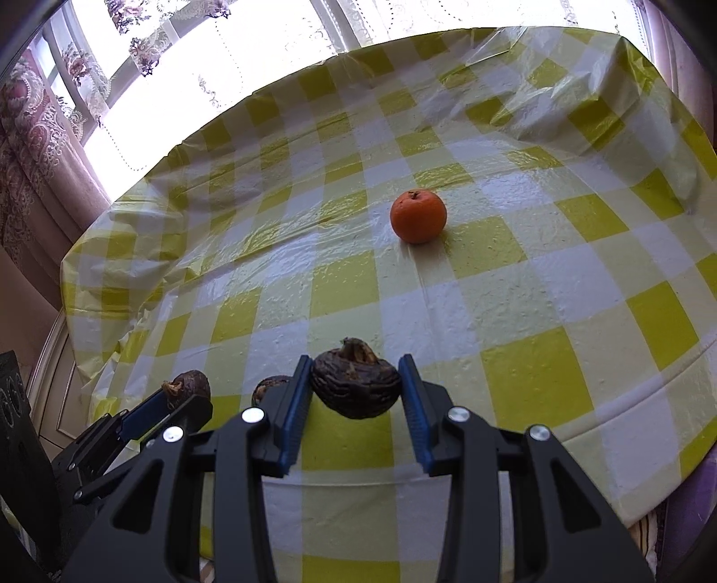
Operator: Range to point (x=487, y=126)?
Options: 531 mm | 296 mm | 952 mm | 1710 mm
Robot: 296 mm
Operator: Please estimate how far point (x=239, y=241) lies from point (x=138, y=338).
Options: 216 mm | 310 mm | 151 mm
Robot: 216 mm
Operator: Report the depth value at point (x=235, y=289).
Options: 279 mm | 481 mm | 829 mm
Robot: 279 mm
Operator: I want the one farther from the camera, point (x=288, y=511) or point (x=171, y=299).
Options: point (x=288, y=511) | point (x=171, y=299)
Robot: point (x=171, y=299)
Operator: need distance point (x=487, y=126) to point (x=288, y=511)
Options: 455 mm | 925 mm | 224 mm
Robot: 455 mm
